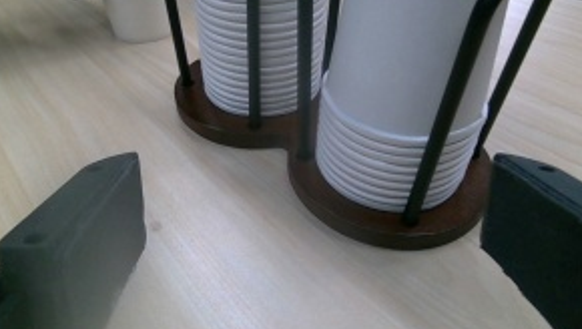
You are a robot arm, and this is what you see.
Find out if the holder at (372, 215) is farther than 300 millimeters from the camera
no
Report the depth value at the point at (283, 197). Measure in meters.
Its depth is about 0.228 meters.
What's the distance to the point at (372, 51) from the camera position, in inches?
Roughly 6.4 inches from the viewpoint.
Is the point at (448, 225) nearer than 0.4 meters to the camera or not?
yes
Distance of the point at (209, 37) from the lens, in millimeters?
I'd say 235 millimeters.
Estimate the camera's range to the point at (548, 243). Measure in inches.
It's 3.2 inches away.
